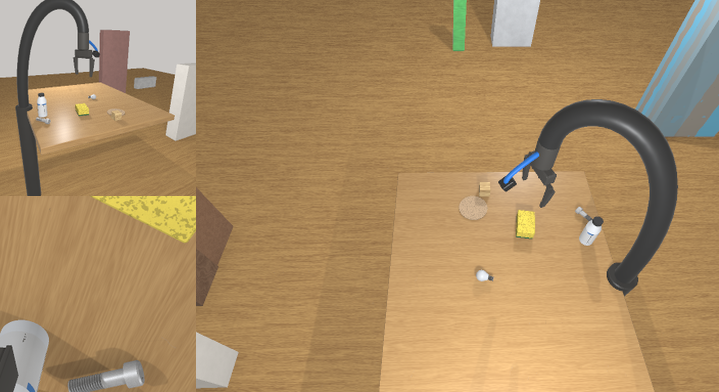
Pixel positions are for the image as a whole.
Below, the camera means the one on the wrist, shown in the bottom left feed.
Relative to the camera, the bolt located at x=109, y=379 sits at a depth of 417 mm.
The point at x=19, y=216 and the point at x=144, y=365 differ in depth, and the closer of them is the point at x=19, y=216.
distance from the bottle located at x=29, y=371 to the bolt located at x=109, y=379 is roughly 88 mm
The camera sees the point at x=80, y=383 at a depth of 427 mm.
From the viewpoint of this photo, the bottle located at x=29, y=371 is 363 mm away.
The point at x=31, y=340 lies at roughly 386 mm from the camera.
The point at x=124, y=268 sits 359 mm from the camera.
